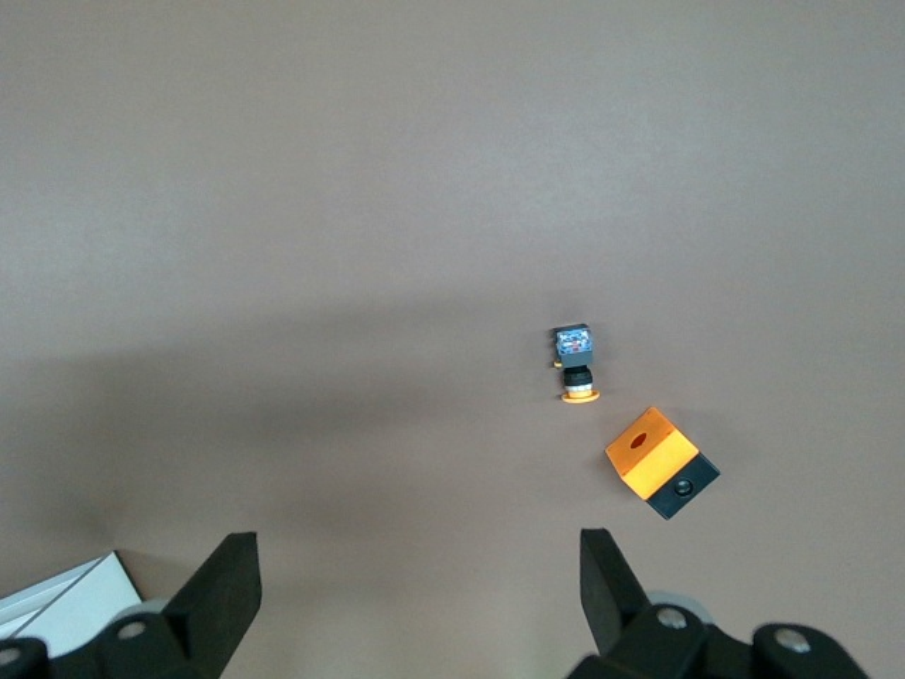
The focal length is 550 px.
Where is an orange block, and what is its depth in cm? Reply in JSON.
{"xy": [652, 451], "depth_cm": 51.6}
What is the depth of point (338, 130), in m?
0.543
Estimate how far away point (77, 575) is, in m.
0.615
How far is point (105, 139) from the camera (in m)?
0.555
